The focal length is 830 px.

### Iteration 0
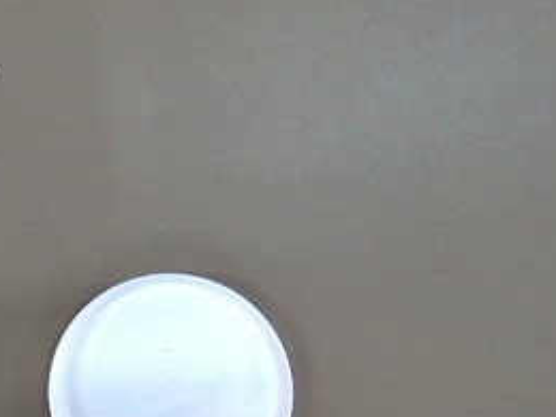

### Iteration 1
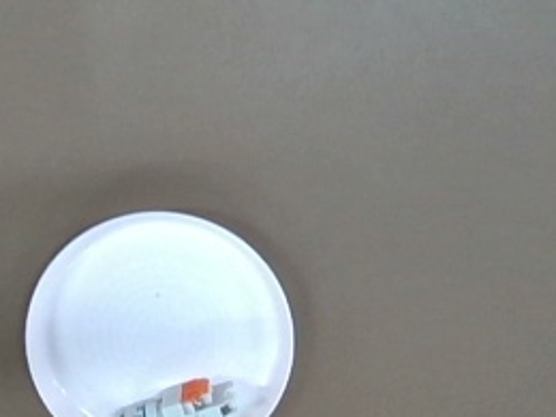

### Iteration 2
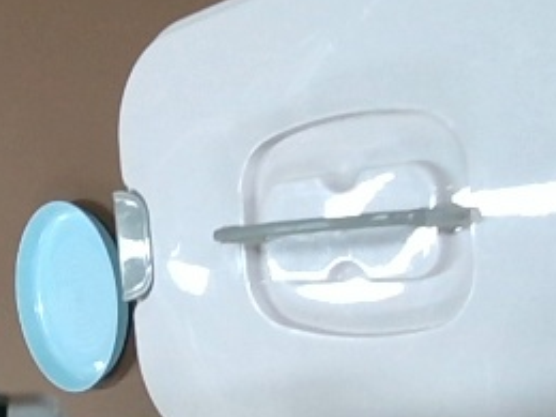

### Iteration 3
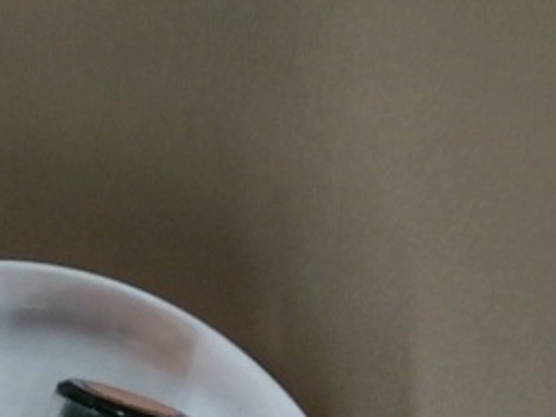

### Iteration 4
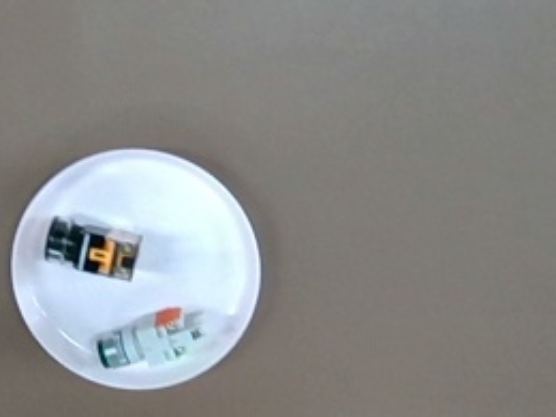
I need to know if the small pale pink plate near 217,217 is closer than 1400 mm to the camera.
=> Yep
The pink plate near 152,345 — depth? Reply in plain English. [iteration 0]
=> The depth of the pink plate near 152,345 is 620 mm.
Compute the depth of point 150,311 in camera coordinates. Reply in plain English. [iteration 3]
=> The camera sees point 150,311 at a depth of 191 mm.
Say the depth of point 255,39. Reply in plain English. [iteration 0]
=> Point 255,39 has a depth from the camera of 624 mm.
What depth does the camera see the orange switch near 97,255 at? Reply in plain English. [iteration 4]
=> Looking through the camera, the orange switch near 97,255 is about 581 mm away.
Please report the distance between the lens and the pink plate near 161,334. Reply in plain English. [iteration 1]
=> Relative to the camera, the pink plate near 161,334 sits at a depth of 569 mm.
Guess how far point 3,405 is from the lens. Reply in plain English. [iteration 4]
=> Measured from the camera, point 3,405 is 637 mm away.
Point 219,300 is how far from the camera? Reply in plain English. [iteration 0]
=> Along the camera's viewing axis, point 219,300 is 618 mm out.
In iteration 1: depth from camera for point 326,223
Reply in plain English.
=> Point 326,223 has a depth from the camera of 571 mm.
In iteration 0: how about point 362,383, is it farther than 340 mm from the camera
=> Yep
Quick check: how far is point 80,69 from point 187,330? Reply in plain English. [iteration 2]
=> The 3D distance between point 80,69 and point 187,330 comes to 400 mm.
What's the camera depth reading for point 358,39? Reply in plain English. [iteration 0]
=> Seen from the camera, point 358,39 lies at a depth of 628 mm.
